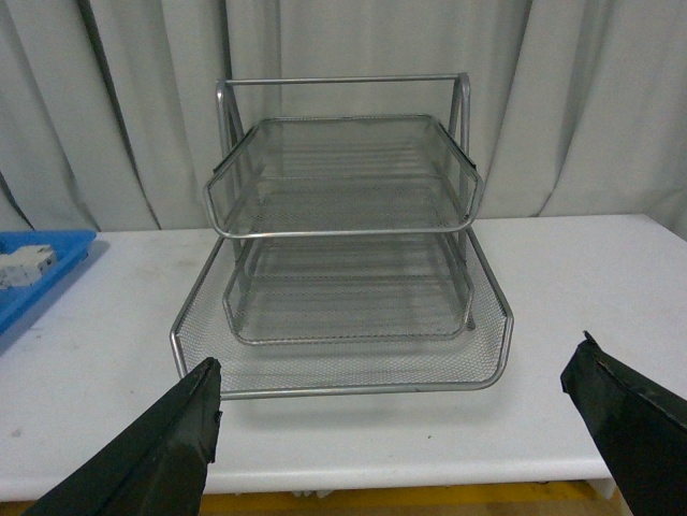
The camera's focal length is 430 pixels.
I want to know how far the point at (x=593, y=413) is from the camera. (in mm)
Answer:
about 92 millimeters
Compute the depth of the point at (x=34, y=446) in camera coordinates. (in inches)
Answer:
about 15.3 inches
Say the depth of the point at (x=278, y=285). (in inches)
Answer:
about 23.5 inches
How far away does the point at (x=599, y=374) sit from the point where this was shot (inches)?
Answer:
about 3.5 inches
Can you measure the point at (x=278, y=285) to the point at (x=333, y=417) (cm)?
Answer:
about 23.7 centimeters
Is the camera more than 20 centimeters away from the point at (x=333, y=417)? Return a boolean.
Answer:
true
